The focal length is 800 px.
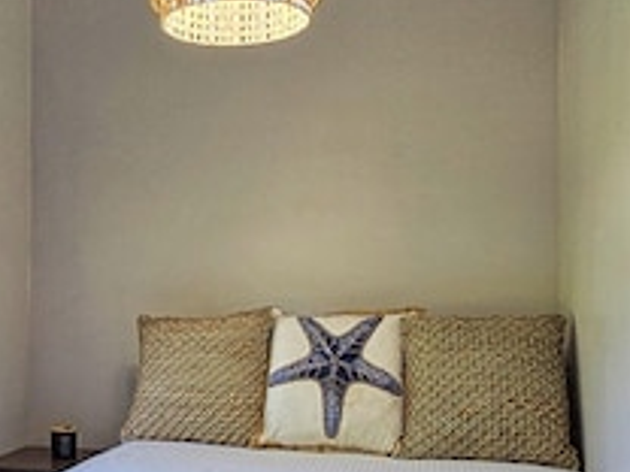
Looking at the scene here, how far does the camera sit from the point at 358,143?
2861mm

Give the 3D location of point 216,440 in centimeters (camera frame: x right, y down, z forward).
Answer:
(-32, 64, 243)

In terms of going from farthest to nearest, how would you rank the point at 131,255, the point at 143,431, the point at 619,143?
the point at 131,255
the point at 143,431
the point at 619,143

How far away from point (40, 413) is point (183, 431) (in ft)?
2.47

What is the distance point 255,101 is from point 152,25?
0.48 meters

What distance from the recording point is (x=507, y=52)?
9.26 ft

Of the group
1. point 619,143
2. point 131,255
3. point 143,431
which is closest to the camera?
point 619,143

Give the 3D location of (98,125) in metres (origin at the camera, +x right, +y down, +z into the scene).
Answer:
(-0.83, -0.41, 2.95)

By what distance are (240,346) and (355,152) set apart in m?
0.79

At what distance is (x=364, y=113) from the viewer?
2866 millimetres

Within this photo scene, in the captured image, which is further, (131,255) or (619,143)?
(131,255)

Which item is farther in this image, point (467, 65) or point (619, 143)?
point (467, 65)

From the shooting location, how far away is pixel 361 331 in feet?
8.36

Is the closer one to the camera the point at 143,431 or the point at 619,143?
the point at 619,143

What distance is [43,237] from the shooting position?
2942mm

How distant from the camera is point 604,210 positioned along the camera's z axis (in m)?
2.14

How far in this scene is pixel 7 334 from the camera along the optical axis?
2749mm

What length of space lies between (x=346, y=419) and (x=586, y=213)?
87cm

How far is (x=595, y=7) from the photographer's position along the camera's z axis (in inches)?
89.8

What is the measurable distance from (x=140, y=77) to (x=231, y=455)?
4.76 feet

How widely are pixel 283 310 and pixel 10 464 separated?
3.53ft

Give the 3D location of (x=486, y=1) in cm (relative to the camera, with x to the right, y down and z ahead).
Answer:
(52, -76, 284)

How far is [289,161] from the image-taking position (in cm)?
288
